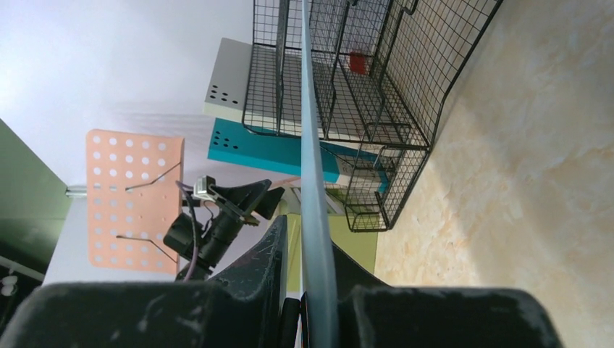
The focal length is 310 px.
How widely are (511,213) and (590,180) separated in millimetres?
76

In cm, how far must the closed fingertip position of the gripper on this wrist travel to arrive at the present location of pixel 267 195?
54.1

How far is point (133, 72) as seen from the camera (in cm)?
75.0

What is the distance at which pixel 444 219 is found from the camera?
0.389 meters

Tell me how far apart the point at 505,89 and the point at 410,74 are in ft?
0.677

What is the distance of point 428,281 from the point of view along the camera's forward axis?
42.1 centimetres

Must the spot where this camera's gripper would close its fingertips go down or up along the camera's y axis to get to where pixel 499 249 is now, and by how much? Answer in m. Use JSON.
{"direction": "down", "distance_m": 0.050}

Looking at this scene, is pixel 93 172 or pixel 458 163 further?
pixel 93 172

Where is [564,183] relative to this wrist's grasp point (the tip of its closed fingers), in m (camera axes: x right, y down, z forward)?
(0.201, -0.015, 0.088)

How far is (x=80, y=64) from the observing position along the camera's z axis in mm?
722

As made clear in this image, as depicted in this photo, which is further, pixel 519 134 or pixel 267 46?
pixel 267 46

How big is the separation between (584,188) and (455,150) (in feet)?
0.520

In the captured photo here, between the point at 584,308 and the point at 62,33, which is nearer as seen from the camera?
the point at 584,308

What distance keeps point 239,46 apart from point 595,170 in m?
0.519

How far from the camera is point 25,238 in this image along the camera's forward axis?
214.9cm

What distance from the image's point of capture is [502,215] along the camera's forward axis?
297 millimetres

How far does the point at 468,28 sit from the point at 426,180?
0.193m

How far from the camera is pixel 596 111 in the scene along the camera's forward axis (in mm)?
216

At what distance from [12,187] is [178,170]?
1299 millimetres

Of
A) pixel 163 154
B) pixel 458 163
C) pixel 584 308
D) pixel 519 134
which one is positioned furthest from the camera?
pixel 163 154

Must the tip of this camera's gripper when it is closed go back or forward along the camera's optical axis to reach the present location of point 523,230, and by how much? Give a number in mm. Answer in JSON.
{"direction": "forward", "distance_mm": 123}

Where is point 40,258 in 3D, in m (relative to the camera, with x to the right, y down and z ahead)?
(-1.986, 0.612, 2.306)

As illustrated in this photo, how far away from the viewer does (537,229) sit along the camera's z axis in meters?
0.259

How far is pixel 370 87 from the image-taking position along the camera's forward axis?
0.586m

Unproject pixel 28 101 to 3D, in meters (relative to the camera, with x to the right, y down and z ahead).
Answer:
(-0.728, -0.196, 0.808)

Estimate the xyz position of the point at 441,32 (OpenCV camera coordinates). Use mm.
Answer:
(176, -188, 407)

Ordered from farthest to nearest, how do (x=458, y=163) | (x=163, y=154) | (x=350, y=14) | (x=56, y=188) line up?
1. (x=56, y=188)
2. (x=163, y=154)
3. (x=350, y=14)
4. (x=458, y=163)
